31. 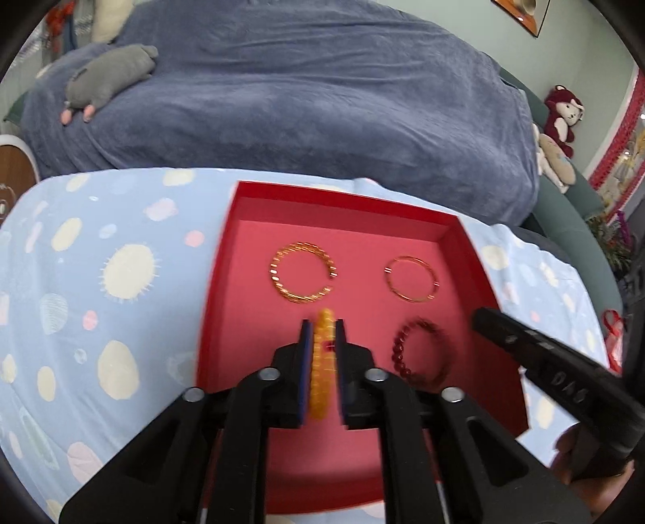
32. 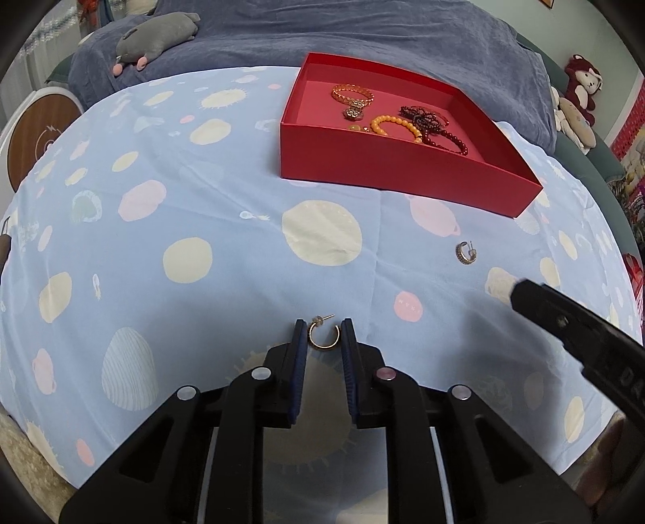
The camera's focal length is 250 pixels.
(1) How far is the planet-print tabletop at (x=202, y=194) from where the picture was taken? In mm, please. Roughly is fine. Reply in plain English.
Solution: The distance between the lens and the planet-print tabletop at (x=202, y=194) is 165 millimeters.
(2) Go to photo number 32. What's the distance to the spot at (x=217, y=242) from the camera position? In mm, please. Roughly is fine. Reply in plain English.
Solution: The camera sees the spot at (x=217, y=242) at a depth of 147 millimeters.
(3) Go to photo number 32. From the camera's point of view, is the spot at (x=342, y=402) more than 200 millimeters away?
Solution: No.
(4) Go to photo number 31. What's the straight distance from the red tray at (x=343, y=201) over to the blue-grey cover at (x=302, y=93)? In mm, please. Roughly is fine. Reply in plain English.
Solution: The distance separating the red tray at (x=343, y=201) and the blue-grey cover at (x=302, y=93) is roughly 626 millimeters.
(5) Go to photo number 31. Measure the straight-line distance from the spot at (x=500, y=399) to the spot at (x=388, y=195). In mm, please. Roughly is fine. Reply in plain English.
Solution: From the spot at (x=500, y=399) to the spot at (x=388, y=195) it is 286 millimeters.
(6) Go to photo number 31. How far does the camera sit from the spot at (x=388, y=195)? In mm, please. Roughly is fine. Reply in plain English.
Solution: The spot at (x=388, y=195) is at a depth of 327 millimeters.
